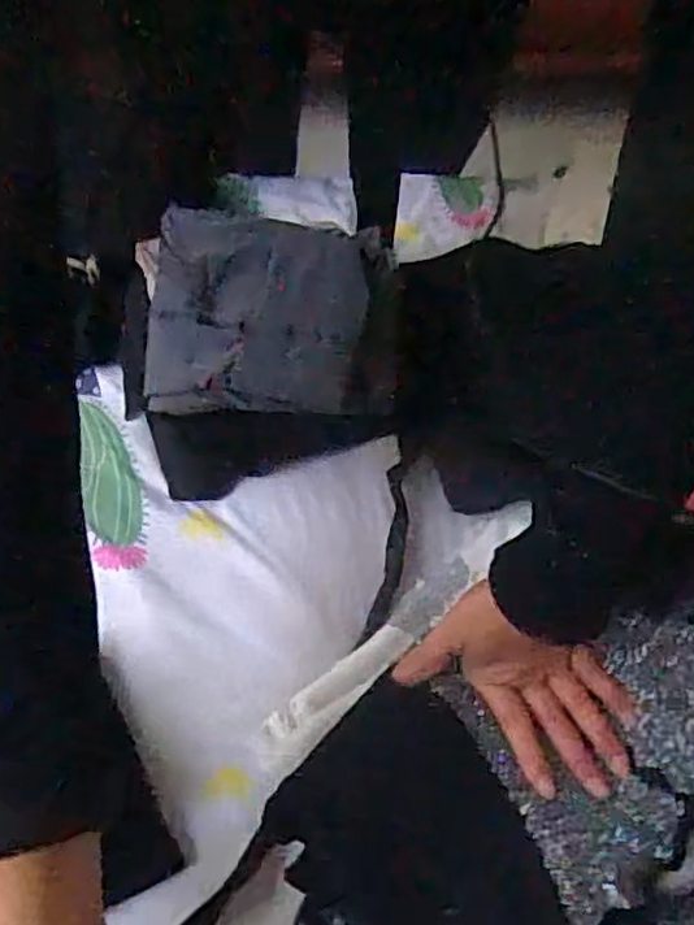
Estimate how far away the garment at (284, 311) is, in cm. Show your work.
Opposite edges: (147, 311), (395, 311)
True span ≈ 17.6 cm
Apparent span = 395 - 147 = 248 px
Focal length ≈ 810 px
Distance from the camera = focal length · true span / apparent span = 810 · 17.6 / 248 = 57.5 cm
